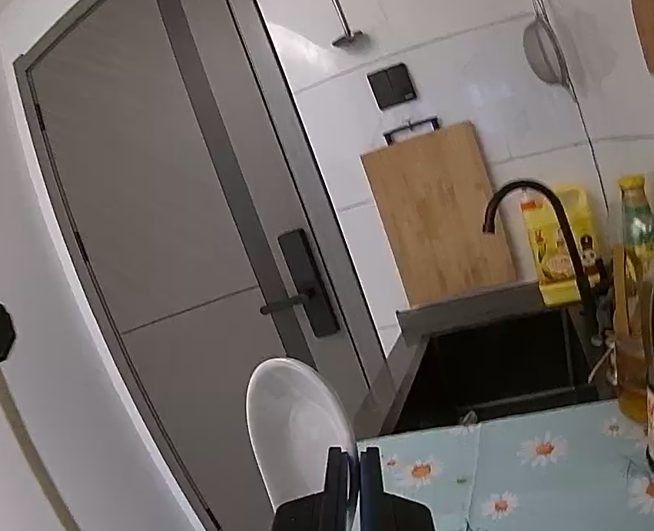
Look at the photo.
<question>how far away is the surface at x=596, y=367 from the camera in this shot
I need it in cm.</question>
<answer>Around 60.0 cm.</answer>
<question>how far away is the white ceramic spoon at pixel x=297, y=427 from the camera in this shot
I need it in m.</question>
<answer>Around 0.130 m.</answer>
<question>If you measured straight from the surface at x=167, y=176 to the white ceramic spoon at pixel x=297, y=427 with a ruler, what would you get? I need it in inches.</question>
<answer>Around 49.3 in.</answer>
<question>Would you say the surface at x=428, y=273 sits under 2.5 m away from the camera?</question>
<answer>Yes.</answer>
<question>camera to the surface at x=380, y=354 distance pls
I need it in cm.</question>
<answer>Around 117.2 cm.</answer>
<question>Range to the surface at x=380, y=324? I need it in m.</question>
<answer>Around 1.146 m.</answer>
